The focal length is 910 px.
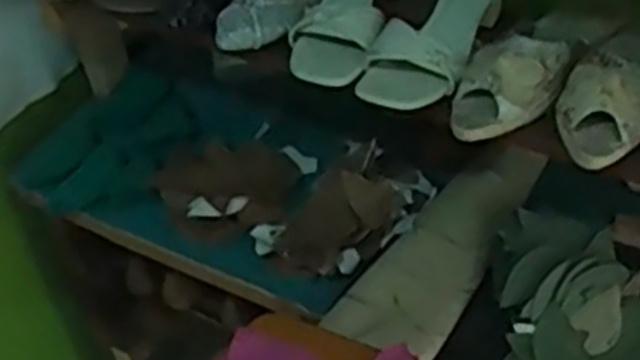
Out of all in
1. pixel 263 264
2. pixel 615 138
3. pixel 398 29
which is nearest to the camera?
pixel 615 138

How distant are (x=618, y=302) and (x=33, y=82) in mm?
840

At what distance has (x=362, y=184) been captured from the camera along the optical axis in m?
1.117

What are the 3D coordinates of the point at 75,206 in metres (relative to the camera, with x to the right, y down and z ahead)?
(-0.330, 0.036, 1.238)

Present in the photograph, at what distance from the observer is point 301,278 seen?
1.076 meters

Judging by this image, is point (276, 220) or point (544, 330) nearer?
point (544, 330)

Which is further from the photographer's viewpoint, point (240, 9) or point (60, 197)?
point (60, 197)

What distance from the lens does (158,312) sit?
1475 millimetres

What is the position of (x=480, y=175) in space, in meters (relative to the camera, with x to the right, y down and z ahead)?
(0.189, -0.006, 1.067)

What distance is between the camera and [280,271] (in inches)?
42.52

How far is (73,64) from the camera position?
52.67 inches

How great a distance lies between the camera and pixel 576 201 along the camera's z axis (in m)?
1.138

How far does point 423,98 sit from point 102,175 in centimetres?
52.3

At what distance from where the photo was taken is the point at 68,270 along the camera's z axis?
1424 mm

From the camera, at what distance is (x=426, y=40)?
0.917 m

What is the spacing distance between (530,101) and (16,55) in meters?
0.731

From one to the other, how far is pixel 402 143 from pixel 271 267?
0.267 metres

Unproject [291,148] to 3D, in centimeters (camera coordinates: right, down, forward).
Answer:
(-3.8, -4.3, 123.2)

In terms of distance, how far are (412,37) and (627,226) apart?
38.7 centimetres

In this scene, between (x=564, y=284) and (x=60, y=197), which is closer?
(x=564, y=284)

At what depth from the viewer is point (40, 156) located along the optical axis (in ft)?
4.282

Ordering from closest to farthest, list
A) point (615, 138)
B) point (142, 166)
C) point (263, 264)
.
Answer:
point (615, 138)
point (263, 264)
point (142, 166)

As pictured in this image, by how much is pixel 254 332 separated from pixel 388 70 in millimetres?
296
